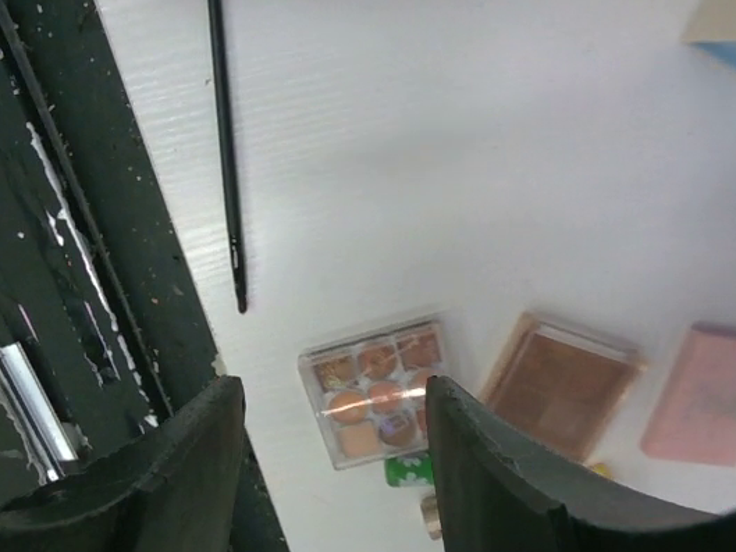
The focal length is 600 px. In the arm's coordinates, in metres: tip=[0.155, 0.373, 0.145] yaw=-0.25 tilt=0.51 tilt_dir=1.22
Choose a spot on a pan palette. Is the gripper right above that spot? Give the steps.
Pan palette: pixel (365, 376)
Spot straight below the gripper: (319, 247)
Error right in the picture ≈ 0.021 m
Error up in the picture ≈ -0.063 m
Picture right, in the arm's axes = (cos(yaw), sin(yaw)) = (cos(-0.25), sin(-0.25)) = (0.969, -0.247)
Picture up, in the arm's axes = (-sin(yaw), cos(yaw)) = (0.247, 0.969)
Move = error right × picture right + error up × picture up = 0.021 × (0.969, -0.247) + (-0.063) × (0.247, 0.969) = (0.005, -0.066) m
New position = tip + move = (0.155, 0.373) + (0.005, -0.066) = (0.160, 0.307) m
Length of the move = √(0.005² + (-0.066)²) = 0.066 m
Lined up (within 0.02 m)? 0.066 ≥ 0.02, so no
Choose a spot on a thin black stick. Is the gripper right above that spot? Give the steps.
Thin black stick: pixel (237, 244)
Spot straight below the gripper: (319, 247)
Error right in the picture ≈ -0.037 m
Error up in the picture ≈ 0.003 m
Picture right, in the arm's axes = (cos(yaw), sin(yaw)) = (cos(-0.25), sin(-0.25)) = (0.969, -0.247)
Picture up, in the arm's axes = (-sin(yaw), cos(yaw)) = (0.247, 0.969)
Move = error right × picture right + error up × picture up = -0.037 × (0.969, -0.247) + 0.003 × (0.247, 0.969) = (-0.035, 0.012) m
New position = tip + move = (0.155, 0.373) + (-0.035, 0.012) = (0.120, 0.385) m
Length of the move = √((-0.035)² + 0.012²) = 0.037 m
Lined up (within 0.02 m)? 0.037 ≥ 0.02, so no
